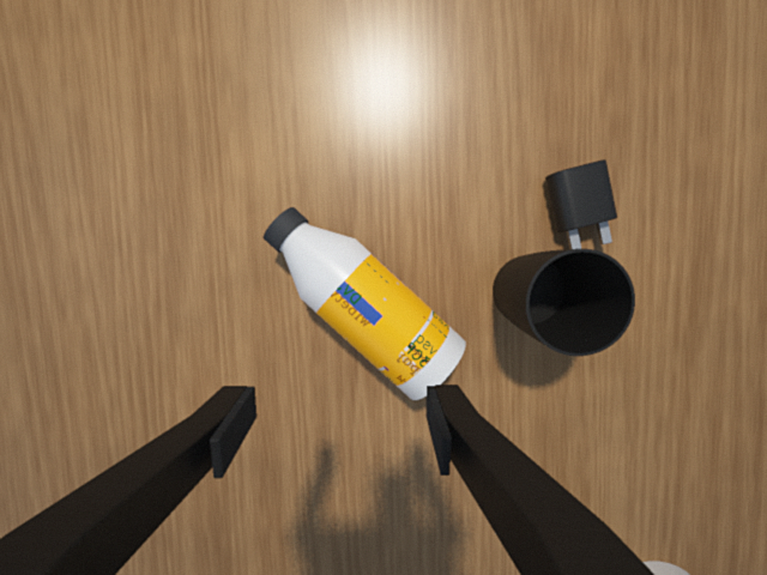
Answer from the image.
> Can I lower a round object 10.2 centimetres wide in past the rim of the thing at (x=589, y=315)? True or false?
False
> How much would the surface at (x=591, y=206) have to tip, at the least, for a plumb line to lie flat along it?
Around 90 degrees
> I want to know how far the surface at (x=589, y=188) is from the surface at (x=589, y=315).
Around 8.7 centimetres
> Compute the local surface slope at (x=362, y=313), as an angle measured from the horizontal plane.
Around 5 degrees
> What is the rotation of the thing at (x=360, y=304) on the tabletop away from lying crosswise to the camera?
Around 43 degrees
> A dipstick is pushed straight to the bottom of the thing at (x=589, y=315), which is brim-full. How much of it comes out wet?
Around 7.4 centimetres
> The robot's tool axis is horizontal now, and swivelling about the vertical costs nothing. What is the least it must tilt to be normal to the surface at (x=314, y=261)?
Around 63 degrees
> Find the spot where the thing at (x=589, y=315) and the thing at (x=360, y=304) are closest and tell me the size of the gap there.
Around 3.3 centimetres
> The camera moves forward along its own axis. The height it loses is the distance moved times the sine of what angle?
Around 85 degrees
